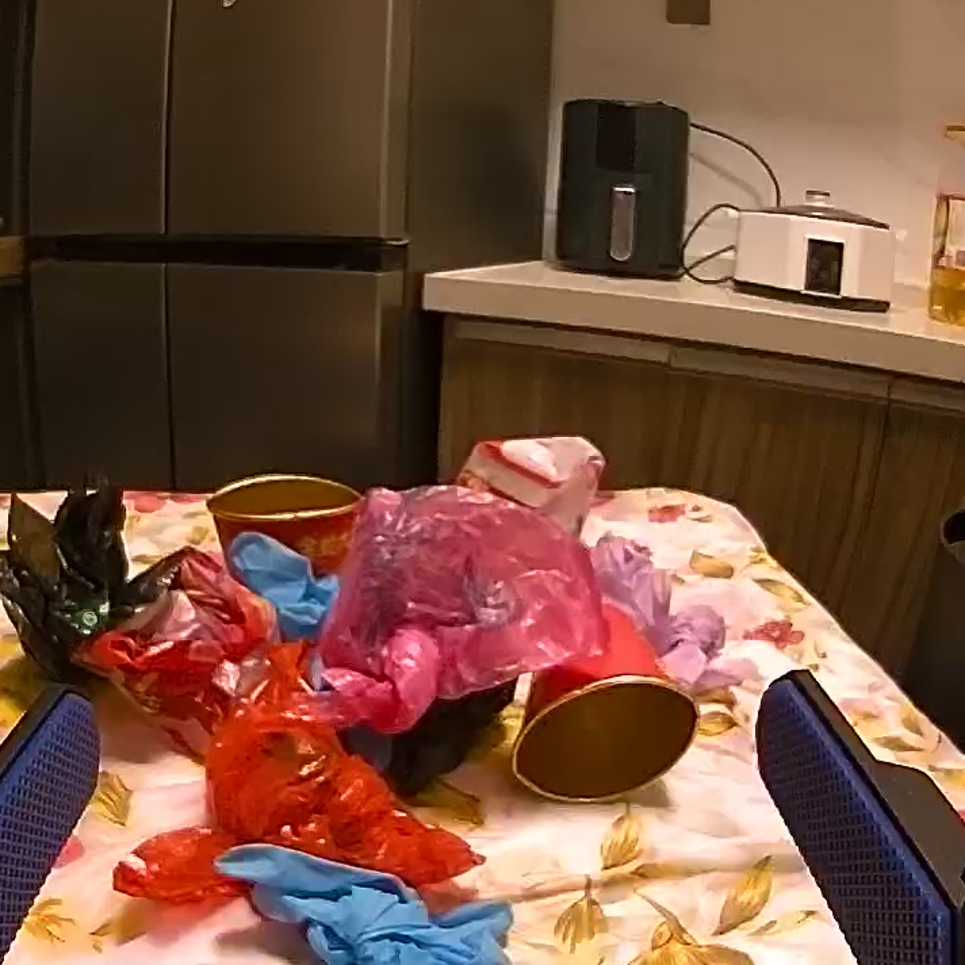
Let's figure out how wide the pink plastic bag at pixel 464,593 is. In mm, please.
108 mm
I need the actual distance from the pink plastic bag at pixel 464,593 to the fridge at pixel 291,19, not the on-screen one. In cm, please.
91.9 cm
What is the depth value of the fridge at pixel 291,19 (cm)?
96.3 cm
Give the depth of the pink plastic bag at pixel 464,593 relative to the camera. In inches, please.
12.8 in
